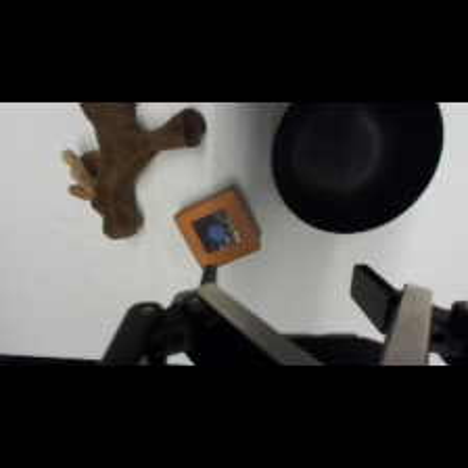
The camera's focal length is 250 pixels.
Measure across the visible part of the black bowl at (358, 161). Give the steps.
True size ≈ 18.2 cm
Edge pixels: (272, 168), (435, 168)
Apparent size = 435 - 272 = 163 px
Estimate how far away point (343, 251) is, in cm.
37.6
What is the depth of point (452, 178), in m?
0.334
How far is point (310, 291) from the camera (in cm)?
40.0
